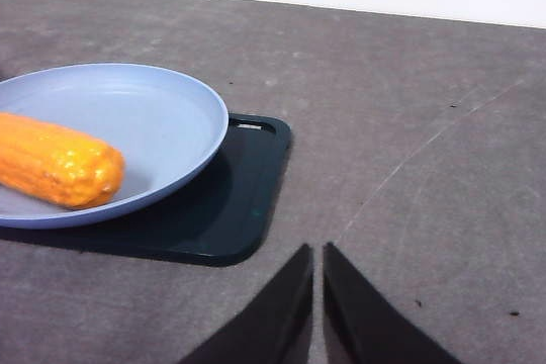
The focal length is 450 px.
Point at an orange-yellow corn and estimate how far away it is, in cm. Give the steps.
Position in the image: (46, 163)
Endpoints: (37, 198), (59, 125)
Apparent size = √((59 − 37)² + (198 − 125)²) = 76 px
Actual size ≈ 4.5 cm
Distance from the camera = focal length × actual size ÷ apparent size = 450 × 4.5 ÷ 76 = 26.6 cm
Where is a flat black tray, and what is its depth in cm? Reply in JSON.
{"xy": [232, 209], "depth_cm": 30.2}
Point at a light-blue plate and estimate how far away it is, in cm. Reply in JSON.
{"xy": [145, 112], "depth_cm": 39.2}
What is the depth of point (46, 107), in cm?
38.0
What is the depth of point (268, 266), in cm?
26.9
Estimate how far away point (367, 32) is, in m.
0.630
